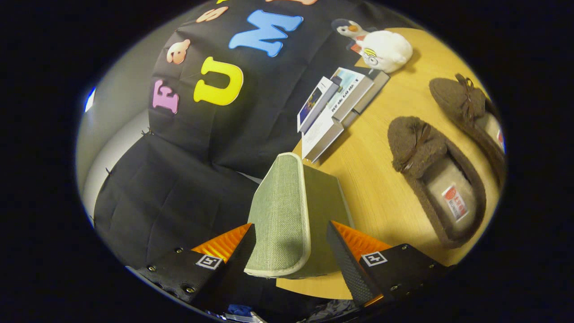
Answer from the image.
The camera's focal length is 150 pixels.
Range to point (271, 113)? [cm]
77.5 centimeters
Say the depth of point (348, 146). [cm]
37.7 centimeters
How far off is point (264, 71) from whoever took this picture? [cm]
58.8 centimeters
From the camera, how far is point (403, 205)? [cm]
17.9 centimeters
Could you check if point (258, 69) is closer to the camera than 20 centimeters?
nope
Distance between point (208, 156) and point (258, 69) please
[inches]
32.0 inches
